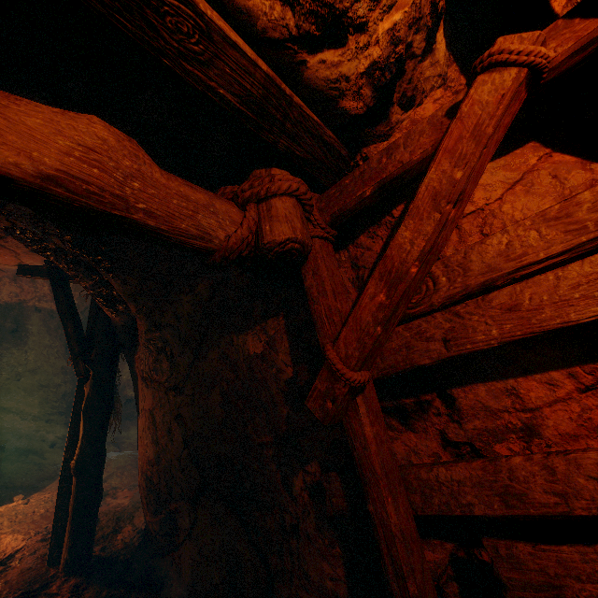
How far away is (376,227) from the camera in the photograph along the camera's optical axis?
2.10 metres

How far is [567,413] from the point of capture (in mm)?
1497

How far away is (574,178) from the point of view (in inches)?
61.9

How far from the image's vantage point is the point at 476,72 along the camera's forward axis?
4.21ft

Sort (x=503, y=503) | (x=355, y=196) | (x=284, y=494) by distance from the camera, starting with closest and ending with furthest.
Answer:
(x=503, y=503), (x=355, y=196), (x=284, y=494)

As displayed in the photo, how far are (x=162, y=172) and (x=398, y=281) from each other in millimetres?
1204

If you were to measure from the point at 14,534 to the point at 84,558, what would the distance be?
1.73 m

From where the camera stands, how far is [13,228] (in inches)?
148

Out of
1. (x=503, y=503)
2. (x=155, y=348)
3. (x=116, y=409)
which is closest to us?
(x=503, y=503)

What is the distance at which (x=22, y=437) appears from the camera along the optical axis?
25.3 feet

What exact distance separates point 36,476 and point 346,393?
8.98 meters

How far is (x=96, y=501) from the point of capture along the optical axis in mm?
4281

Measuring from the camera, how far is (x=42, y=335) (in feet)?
25.5

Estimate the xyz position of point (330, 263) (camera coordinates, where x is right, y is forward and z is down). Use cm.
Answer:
(21, 196, -24)

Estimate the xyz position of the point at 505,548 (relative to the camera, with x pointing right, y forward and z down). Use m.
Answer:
(0.88, 1.27, 1.06)

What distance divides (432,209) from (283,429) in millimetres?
1989

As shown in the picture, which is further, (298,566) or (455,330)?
(298,566)

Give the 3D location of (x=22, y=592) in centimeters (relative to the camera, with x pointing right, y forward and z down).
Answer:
(-348, 377, 370)

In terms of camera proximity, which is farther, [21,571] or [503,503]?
[21,571]

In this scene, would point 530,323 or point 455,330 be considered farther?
point 455,330

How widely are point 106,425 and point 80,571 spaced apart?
1883mm

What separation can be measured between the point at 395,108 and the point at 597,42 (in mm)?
820

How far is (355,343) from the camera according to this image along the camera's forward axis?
4.85 feet
